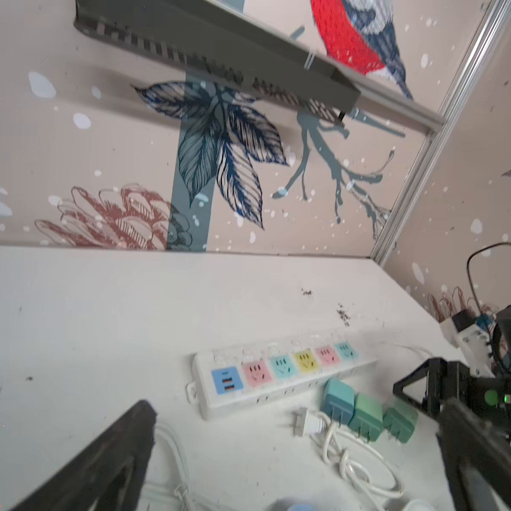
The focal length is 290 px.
Q: If the image were rotated 90 degrees counterclockwise, would the blue socket block seen at 227,377 be below or above the dark teal plug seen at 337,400?
A: below
Q: Which way does the dark teal plug slide in the picture if it's pulled away from the blue socket block seen at 227,377, left or right?
A: right
